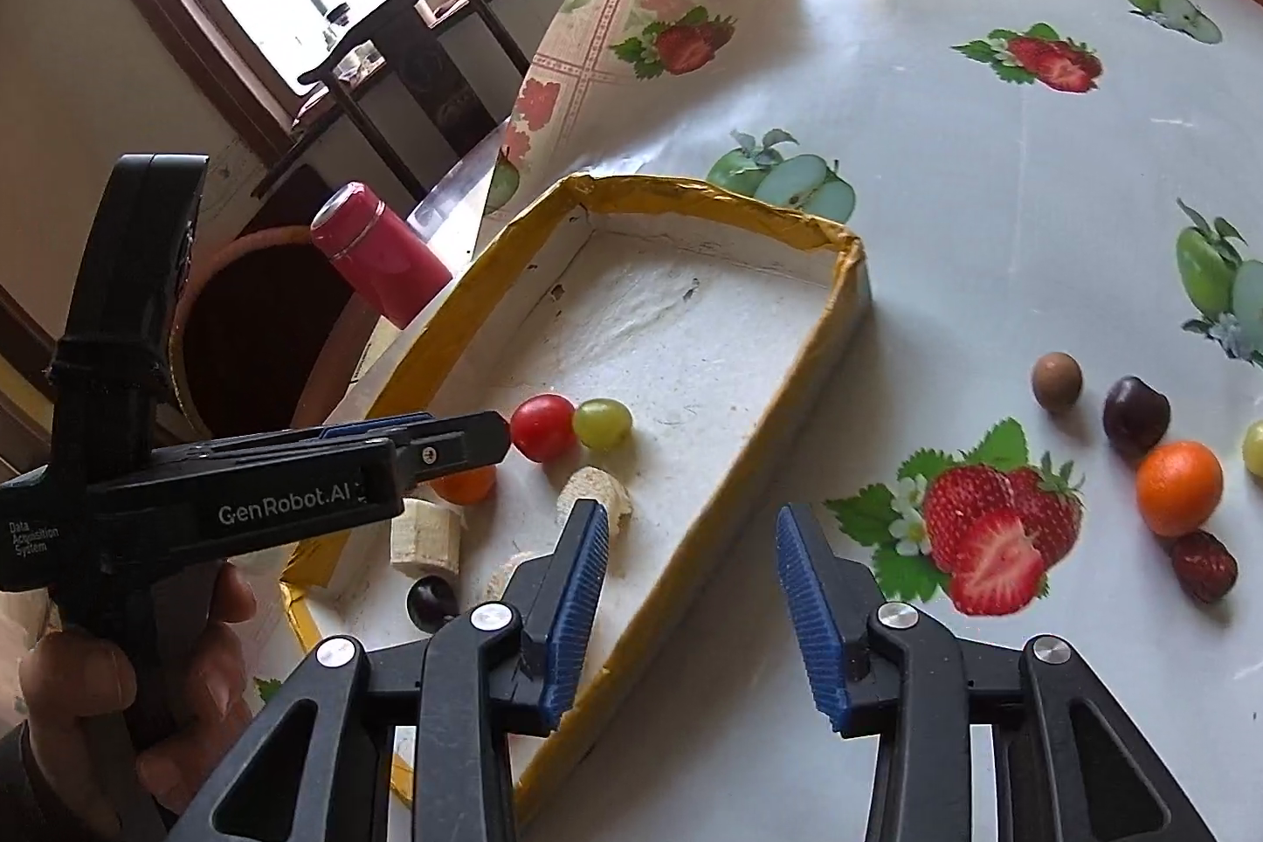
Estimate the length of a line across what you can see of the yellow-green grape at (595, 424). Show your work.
Physical size ≈ 2.7 cm
Edge pixels: (572, 424), (632, 424)
Apparent size = 632 - 572 = 60 px
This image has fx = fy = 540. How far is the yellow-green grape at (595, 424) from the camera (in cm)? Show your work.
Distance = focal length × physical size / apparent size = 540 × 2.7 / 60 = 24.3 cm
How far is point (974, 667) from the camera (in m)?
0.067
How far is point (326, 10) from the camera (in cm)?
85.0
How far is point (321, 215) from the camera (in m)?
0.345
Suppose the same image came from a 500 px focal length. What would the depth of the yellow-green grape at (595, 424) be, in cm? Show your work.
Distance = focal length × physical size / apparent size = 500 × 2.7 / 60 = 22.5 cm
